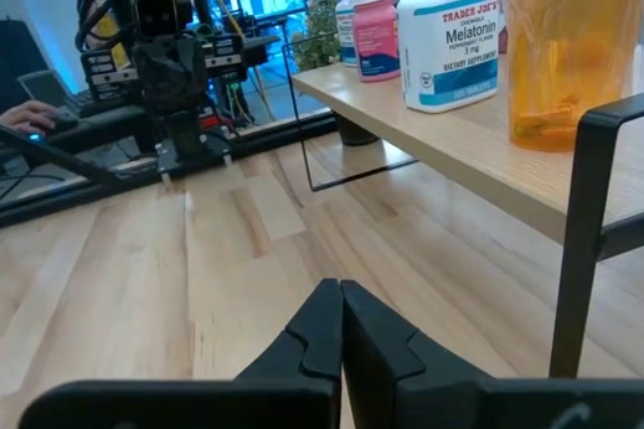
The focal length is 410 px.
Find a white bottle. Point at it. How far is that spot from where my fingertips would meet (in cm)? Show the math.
Where the fingertips would meet: at (345, 295), depth: about 10.9 cm
White bottle: at (447, 30), depth: about 21.0 cm
Forward = object depth - fingertip depth = 21.0 - 10.9 = 10.1 cm
Right of the fingertips: about 6.4 cm
Down from the fingertips: about -12.2 cm
Distance = sqrt(forward^2 + right^2 + down^2) = sqrt(10.1^2 + 6.4^2 + (-12.2)^2) = 17.1 cm
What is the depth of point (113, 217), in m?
0.586
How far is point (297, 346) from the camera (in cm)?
6.8
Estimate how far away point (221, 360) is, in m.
0.302
